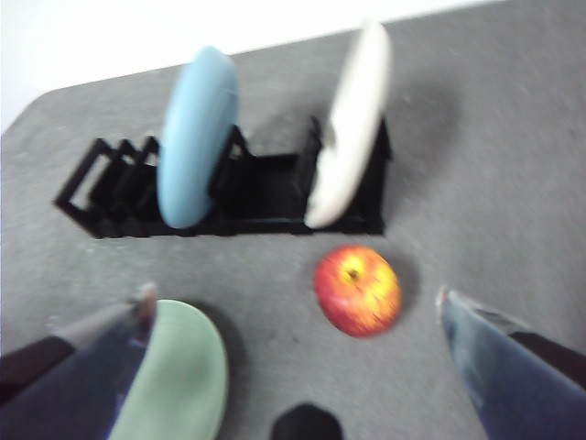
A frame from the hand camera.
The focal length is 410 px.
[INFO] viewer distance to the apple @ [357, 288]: 33 cm
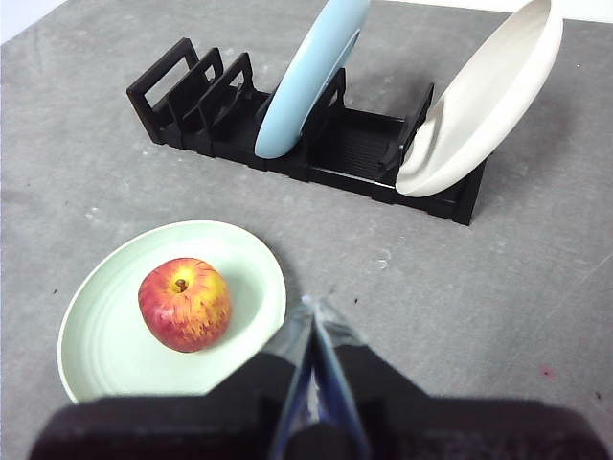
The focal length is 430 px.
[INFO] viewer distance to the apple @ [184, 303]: 33 cm
